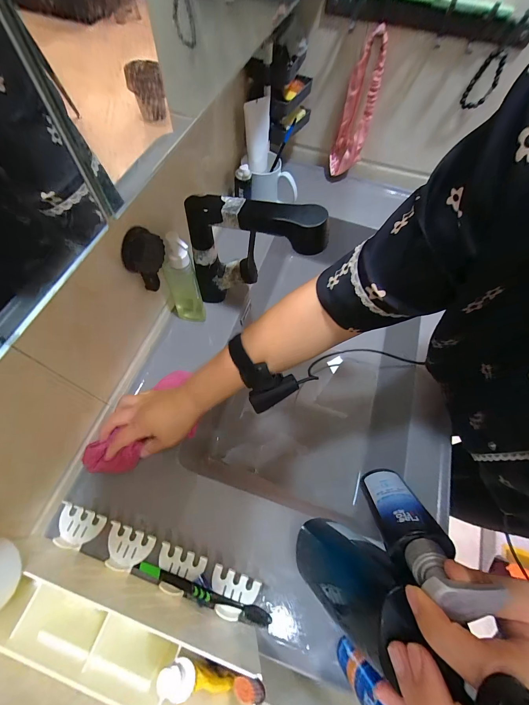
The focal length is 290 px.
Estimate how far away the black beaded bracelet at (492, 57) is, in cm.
51.3
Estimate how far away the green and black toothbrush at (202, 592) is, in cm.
32.6
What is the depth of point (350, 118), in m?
0.554
